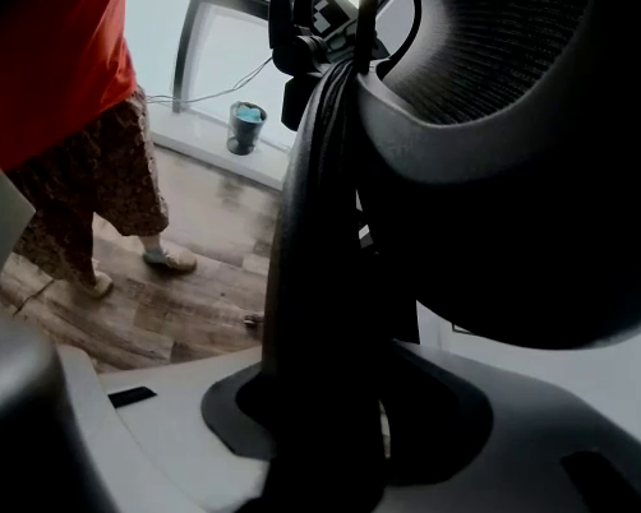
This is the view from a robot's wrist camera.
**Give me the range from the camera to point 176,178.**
1003 mm.

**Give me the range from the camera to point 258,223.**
1145 mm.

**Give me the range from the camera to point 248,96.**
1032 mm.

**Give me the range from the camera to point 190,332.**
766 mm.

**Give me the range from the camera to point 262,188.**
1264 mm.

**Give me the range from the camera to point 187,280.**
846 mm.

